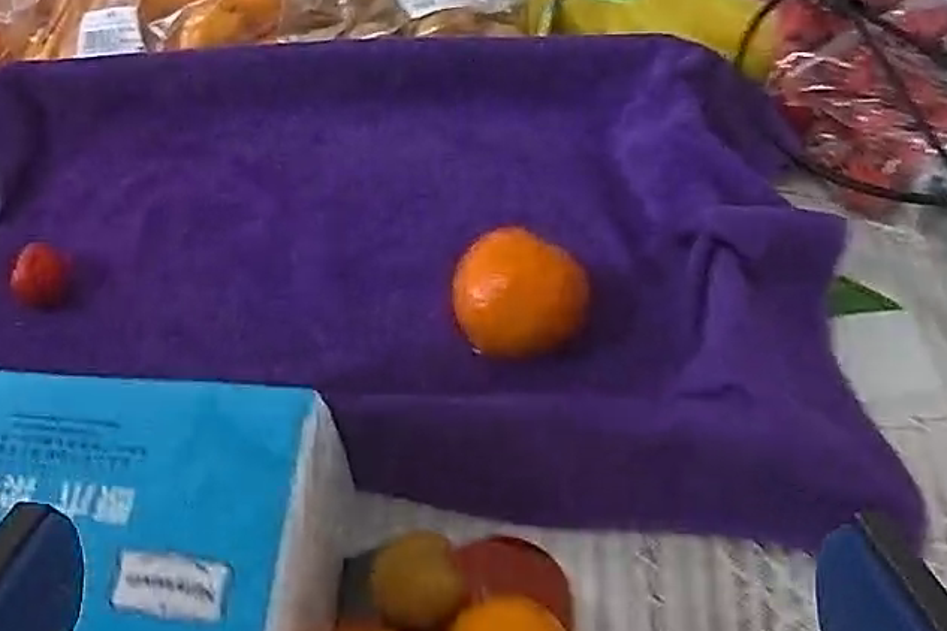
In a mirror-image copy of this photo, is the orange near <519, 298> to the right or left of the blue tissue pack? Left
In the image, which direction should the blue tissue pack be nudged to increase its distance from the orange near <519, 298>, right or left? Left
Imagine arms parked at each side of the frame. Which arm, left or right, would need to stretch more to reach the purple towel near <270, 210>? Right
